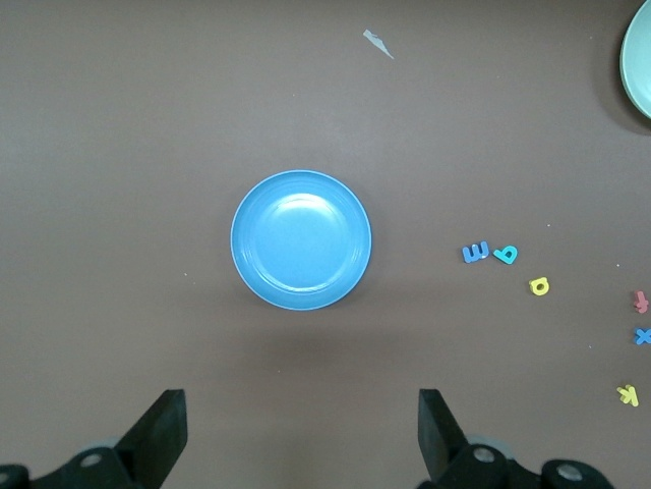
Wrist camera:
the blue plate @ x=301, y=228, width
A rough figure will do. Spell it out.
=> twenty centimetres
